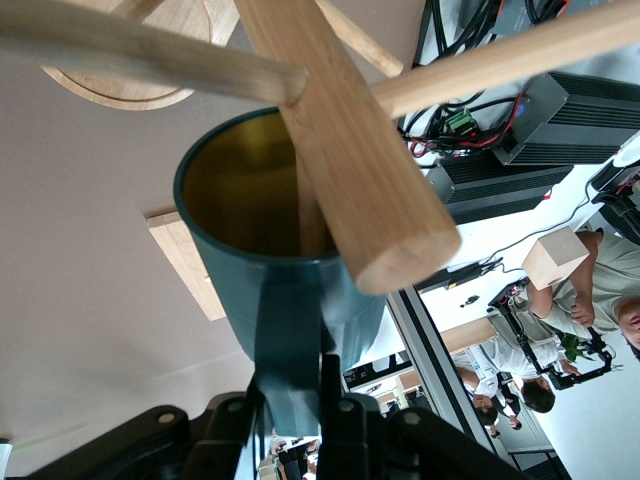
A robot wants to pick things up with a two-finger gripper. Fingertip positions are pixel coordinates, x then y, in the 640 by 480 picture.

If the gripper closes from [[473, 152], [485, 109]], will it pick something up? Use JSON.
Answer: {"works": true}

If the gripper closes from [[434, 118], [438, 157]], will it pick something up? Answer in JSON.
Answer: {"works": true}

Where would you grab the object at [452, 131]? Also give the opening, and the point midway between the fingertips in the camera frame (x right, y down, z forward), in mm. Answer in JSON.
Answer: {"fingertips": [[433, 157], [461, 106]], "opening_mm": 89, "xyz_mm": [166, -149, 521]}

